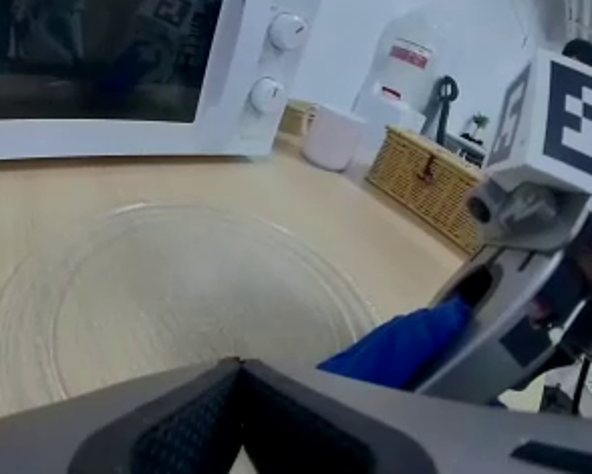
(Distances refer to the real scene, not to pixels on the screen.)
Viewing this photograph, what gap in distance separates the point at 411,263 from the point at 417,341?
22.4 centimetres

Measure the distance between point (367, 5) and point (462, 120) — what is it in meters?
1.887

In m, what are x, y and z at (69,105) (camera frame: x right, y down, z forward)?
(-0.201, -0.117, 0.211)

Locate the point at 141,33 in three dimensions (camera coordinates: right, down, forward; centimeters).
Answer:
(-13.3, -18.2, 21.3)

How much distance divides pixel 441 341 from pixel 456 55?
8.161 feet

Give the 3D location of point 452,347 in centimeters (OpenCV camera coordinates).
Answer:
(7.2, 5.1, 13.4)

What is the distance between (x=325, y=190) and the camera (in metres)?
0.429

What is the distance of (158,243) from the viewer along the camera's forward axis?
0.221m

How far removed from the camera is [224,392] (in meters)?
0.095

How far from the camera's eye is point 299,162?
0.486 meters

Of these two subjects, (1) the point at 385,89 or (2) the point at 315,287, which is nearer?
(2) the point at 315,287

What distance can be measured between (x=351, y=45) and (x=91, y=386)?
1.557 meters

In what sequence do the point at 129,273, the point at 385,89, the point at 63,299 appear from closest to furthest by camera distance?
the point at 63,299 → the point at 129,273 → the point at 385,89

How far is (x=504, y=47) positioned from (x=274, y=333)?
3.496 meters

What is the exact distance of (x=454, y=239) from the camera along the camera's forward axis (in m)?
0.447

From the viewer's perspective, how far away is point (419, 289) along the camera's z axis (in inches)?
12.25

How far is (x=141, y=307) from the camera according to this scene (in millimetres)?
172

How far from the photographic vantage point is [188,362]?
158 mm

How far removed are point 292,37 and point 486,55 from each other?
2879mm

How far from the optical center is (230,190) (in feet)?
1.084

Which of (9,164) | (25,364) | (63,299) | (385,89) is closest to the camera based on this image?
(25,364)

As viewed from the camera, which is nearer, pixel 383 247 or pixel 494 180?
pixel 494 180

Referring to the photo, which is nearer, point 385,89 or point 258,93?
point 258,93
